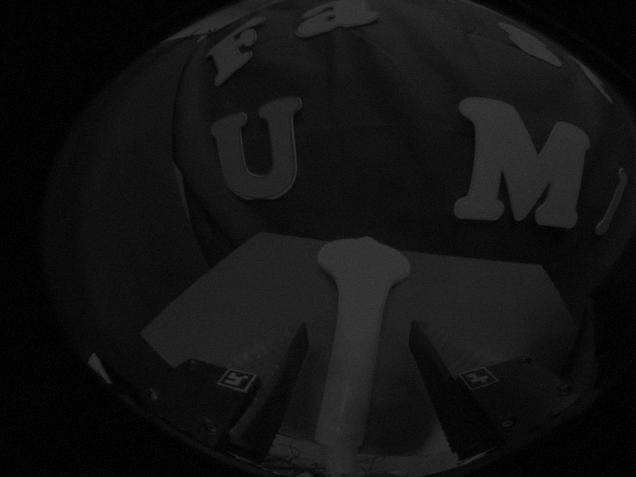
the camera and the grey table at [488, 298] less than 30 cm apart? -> Yep
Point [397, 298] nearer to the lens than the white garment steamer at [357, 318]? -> Nope
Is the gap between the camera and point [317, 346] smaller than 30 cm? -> Yep
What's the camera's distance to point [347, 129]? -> 40.8 cm
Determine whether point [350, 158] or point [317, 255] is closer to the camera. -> Point [317, 255]
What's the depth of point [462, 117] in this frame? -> 29.6 cm
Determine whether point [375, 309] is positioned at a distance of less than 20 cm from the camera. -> Yep
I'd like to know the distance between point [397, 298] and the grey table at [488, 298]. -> 10.7 cm
